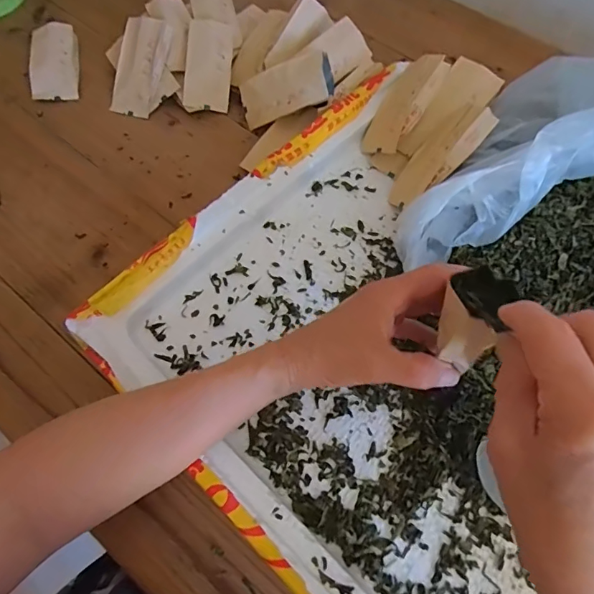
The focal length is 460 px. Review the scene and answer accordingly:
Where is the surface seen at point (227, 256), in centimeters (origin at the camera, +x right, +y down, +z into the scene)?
(-6.6, -3.9, 43.5)

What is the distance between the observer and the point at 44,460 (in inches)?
11.26

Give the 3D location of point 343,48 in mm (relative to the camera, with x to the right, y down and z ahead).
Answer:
(52, -277, 513)

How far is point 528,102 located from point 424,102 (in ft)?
0.308

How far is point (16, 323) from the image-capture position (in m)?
0.420

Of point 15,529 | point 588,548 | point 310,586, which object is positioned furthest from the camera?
point 310,586

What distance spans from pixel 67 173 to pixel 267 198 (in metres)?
0.239

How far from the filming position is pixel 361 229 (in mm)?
456

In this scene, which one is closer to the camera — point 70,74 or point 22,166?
point 22,166

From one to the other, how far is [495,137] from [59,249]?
43.6cm

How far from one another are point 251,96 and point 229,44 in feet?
0.277

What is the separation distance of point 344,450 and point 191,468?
11.8 centimetres

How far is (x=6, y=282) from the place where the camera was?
449 mm

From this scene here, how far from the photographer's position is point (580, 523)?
0.168 meters

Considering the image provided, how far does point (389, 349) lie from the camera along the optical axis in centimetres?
29.4

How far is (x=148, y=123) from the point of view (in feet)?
1.781

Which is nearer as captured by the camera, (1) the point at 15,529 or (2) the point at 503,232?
(1) the point at 15,529

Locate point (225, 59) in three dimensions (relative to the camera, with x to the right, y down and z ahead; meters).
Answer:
(-0.085, -0.284, 0.547)

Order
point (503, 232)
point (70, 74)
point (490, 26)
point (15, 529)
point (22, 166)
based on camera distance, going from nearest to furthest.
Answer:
point (15, 529)
point (503, 232)
point (22, 166)
point (70, 74)
point (490, 26)

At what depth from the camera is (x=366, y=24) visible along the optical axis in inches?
24.56

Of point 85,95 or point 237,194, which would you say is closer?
point 237,194

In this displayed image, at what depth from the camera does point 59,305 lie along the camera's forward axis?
0.430m

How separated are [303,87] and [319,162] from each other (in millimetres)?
84
